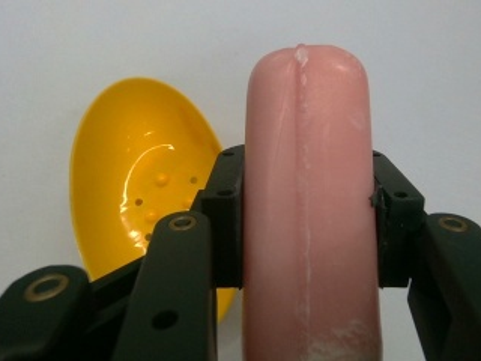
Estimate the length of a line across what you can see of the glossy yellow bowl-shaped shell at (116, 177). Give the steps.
True size: about 7.7 cm
Edges: (72, 222), (191, 103)
Apparent size = sqrt((191 - 72)^2 + (222 - 103)^2) = 168 px
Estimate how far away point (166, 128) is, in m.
0.179
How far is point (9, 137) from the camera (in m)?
0.205
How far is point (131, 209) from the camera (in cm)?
17.4
